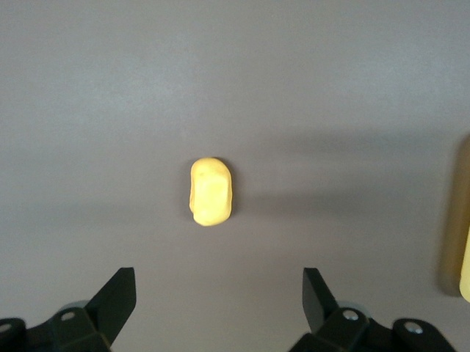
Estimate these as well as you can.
I'm curious how long the yellow potato at pixel column 211, row 179 is.
(1) 16.5cm (2) 8.5cm
2
Judging by the image, how wide do you think the yellow potato at pixel column 211, row 179 is?
(1) 3.2cm (2) 5.0cm
2
Estimate the distance from the camera to the yellow potato at pixel column 211, row 179.
(1) 34.4cm (2) 17.6cm (3) 67.4cm (4) 9.0cm
1
